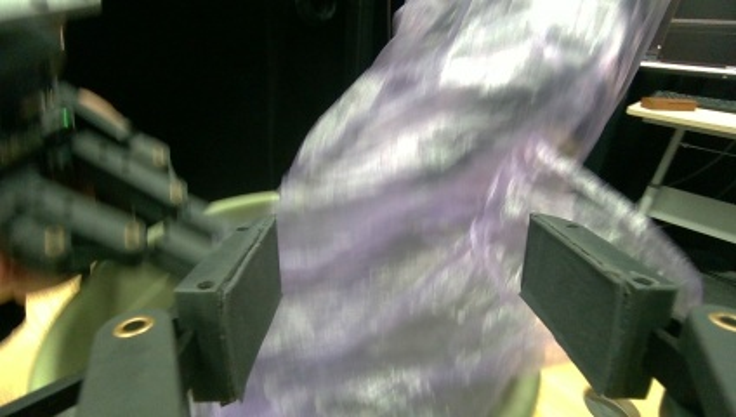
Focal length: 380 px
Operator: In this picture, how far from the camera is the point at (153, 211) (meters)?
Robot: I'd estimate 0.17 metres.
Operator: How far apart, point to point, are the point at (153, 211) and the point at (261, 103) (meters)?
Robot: 1.31 metres
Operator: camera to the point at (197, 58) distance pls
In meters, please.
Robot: About 1.19 metres.
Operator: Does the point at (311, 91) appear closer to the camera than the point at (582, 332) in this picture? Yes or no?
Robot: no
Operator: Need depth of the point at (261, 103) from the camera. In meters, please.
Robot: Somewhere near 1.38 metres.
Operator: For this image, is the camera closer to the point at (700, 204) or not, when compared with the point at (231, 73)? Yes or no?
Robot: no
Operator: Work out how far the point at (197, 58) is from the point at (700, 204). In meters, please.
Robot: Around 1.96 metres, point to point.
